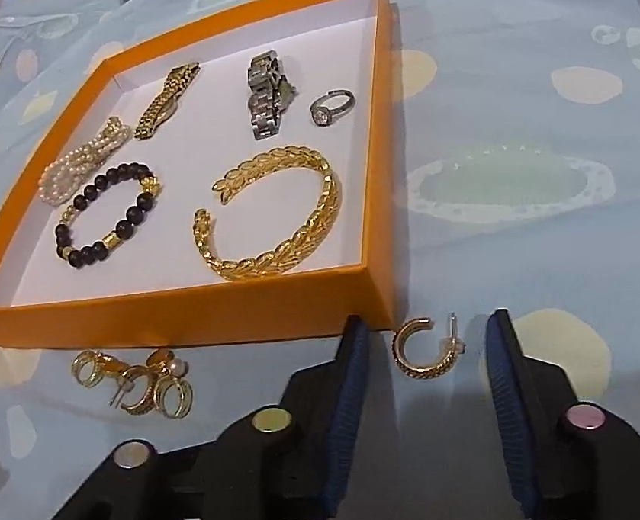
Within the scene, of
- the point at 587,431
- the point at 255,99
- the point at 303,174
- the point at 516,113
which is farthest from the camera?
the point at 255,99

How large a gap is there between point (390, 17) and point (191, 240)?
0.149 m

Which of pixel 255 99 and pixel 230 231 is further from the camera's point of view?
pixel 255 99

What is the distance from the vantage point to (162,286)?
0.178m

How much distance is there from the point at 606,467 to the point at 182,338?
127mm

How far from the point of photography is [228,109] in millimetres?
238

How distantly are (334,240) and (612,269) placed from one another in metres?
0.090

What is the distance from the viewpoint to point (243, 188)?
0.193 metres

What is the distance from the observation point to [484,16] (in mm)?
212

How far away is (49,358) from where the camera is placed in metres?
0.180

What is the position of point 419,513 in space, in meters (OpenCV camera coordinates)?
(0.021, 0.062, 0.101)

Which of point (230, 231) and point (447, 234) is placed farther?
point (230, 231)

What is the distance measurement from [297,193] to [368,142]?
0.046 m

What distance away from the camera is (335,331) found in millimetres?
135

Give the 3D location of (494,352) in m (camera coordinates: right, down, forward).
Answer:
(0.040, 0.023, 0.105)

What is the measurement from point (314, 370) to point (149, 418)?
7.9cm

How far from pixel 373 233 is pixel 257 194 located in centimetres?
7.8

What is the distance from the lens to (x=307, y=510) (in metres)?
0.067

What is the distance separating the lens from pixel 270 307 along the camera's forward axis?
5.01 inches

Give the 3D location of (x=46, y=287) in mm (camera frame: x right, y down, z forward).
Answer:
(-139, 17, 210)

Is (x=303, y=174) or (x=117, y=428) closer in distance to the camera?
(x=117, y=428)

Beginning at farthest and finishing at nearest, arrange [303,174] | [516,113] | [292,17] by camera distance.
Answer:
[292,17] > [303,174] > [516,113]

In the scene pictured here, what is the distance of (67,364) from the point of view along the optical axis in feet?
0.570
